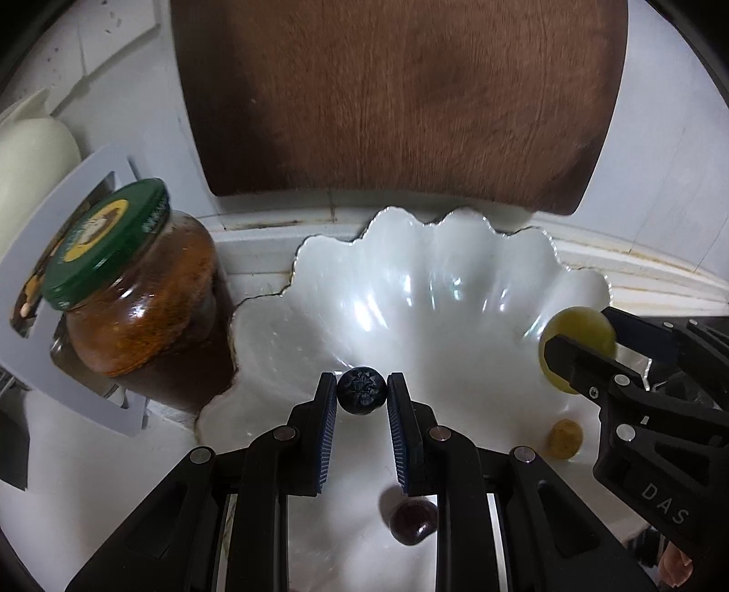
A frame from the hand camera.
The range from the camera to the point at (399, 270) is 199 mm.
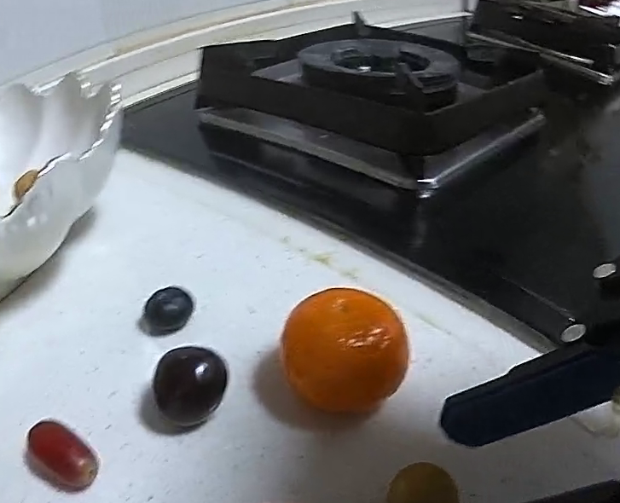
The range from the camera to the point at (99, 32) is 463 mm.
